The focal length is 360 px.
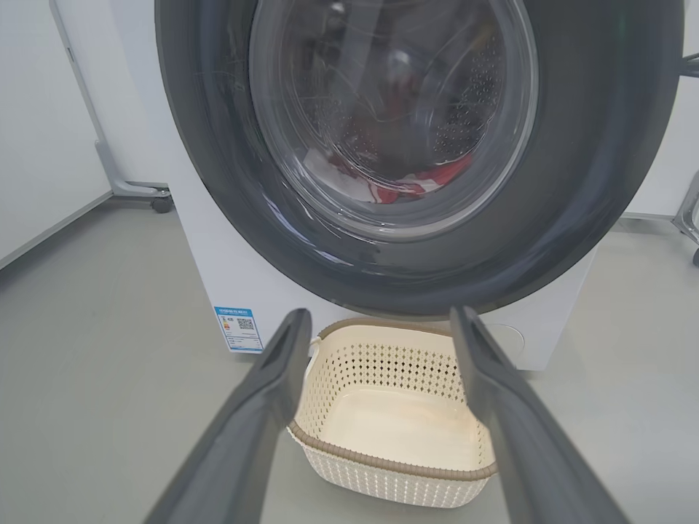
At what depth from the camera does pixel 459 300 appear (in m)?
0.405

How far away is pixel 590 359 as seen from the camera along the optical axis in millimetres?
642

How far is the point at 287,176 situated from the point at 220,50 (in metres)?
0.147

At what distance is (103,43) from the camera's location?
0.968 m

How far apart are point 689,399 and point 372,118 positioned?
71.8 cm

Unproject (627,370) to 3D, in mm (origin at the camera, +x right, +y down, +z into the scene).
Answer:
(525, 204, 616)

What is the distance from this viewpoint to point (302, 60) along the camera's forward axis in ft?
1.369

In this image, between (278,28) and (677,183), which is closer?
(278,28)

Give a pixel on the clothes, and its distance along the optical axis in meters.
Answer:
(419, 183), 0.473 meters

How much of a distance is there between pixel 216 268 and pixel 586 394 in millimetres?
653

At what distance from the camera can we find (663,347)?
65.8cm

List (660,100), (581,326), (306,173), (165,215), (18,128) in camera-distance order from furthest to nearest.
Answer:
(165,215) → (18,128) → (581,326) → (306,173) → (660,100)

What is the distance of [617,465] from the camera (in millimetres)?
470

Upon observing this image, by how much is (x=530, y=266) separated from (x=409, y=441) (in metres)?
0.319

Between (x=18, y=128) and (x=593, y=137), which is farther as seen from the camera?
(x=18, y=128)

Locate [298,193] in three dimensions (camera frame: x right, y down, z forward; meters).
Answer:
(-0.063, -0.086, 0.458)

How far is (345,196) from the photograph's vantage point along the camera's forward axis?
1.597 ft

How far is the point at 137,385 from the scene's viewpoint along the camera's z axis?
632mm
